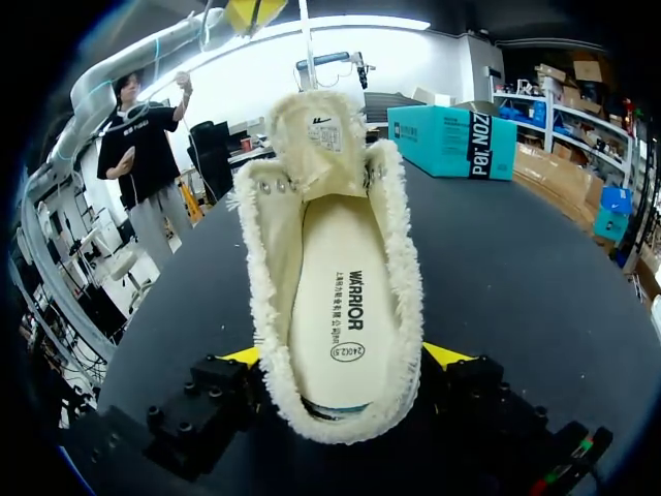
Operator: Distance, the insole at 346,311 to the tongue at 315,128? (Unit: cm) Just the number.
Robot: 11.8
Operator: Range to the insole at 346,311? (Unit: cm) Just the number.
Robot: 12.2
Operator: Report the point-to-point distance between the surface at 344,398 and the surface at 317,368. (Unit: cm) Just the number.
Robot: 2.0
